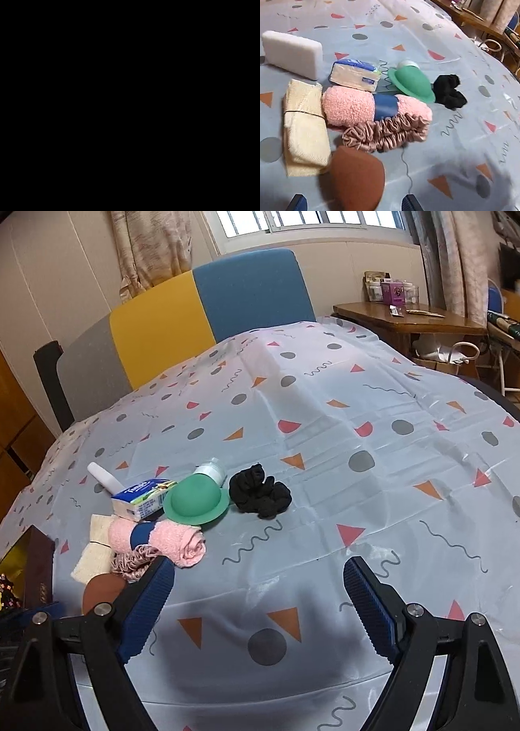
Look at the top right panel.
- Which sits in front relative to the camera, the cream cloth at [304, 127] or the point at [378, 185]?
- I'd say the point at [378, 185].
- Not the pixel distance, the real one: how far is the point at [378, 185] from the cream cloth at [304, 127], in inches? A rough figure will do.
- ~4 in
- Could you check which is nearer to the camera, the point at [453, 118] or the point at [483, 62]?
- That would be the point at [453, 118].
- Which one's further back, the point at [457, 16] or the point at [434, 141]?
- The point at [457, 16] is farther.
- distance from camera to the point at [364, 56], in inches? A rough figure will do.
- 12 in.
